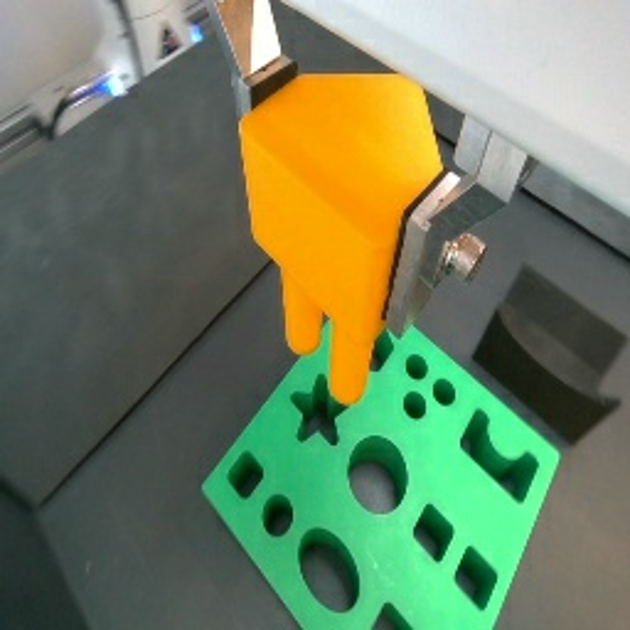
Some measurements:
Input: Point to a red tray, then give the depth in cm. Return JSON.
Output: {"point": null, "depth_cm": null}
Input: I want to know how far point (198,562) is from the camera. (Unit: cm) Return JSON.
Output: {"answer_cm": 36.0}
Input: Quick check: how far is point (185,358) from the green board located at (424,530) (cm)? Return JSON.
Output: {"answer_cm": 29.3}
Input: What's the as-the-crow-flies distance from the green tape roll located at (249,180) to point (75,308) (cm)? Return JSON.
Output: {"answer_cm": null}
